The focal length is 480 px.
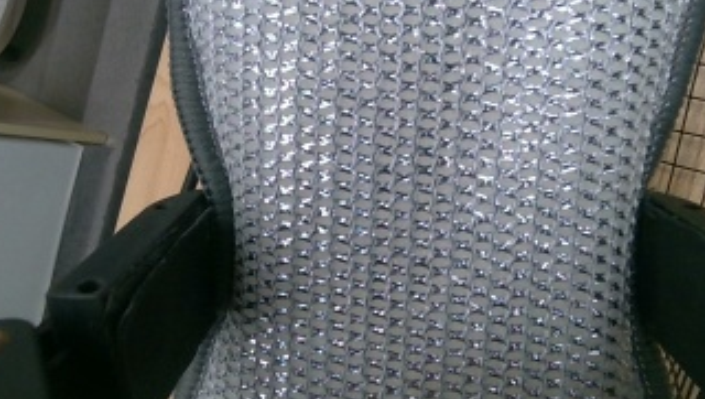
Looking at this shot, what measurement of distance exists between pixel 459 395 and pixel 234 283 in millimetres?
43

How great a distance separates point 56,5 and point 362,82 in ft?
5.550

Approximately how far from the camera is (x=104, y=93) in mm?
1298

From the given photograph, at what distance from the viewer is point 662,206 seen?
7.7 cm

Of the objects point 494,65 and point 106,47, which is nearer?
point 494,65

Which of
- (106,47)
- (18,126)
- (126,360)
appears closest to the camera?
(126,360)

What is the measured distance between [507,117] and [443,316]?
0.034m

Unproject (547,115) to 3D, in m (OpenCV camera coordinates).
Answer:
(0.031, -0.013, 0.074)

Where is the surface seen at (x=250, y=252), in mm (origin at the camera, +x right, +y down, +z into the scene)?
(-17, 9, 82)

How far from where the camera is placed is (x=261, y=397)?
84mm

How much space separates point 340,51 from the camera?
0.075 meters

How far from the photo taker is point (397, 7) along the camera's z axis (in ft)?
0.240

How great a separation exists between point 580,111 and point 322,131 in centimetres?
4.1

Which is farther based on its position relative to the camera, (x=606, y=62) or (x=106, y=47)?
(x=106, y=47)

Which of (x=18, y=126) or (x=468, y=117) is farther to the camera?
(x=18, y=126)

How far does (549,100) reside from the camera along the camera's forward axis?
7.4cm

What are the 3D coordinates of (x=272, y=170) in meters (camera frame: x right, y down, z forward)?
(-0.013, -0.005, 0.079)

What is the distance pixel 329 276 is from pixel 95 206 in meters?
1.418

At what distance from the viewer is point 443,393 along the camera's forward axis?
0.081m

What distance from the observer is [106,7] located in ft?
4.246

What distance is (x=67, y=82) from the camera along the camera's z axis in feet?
4.537

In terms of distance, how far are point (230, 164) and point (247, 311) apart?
1.01 inches

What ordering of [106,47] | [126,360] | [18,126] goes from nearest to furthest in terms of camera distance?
[126,360] → [18,126] → [106,47]
